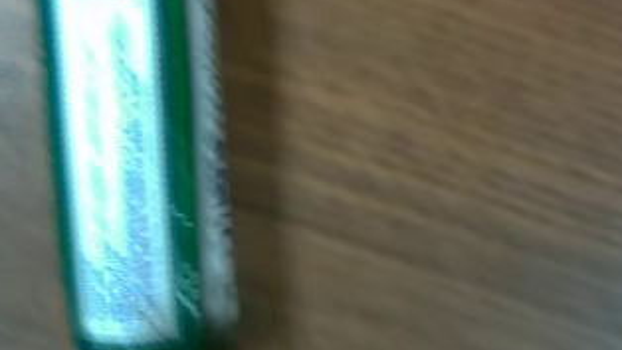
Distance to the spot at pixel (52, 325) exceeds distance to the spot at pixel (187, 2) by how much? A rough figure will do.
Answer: 3 cm
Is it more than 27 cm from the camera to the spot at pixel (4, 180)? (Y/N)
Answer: N
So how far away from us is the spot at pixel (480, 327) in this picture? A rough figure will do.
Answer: 14 cm
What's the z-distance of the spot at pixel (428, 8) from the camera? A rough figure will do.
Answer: 14 cm
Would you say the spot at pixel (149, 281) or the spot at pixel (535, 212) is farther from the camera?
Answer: the spot at pixel (535, 212)
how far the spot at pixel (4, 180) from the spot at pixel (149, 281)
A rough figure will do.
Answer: 5 cm
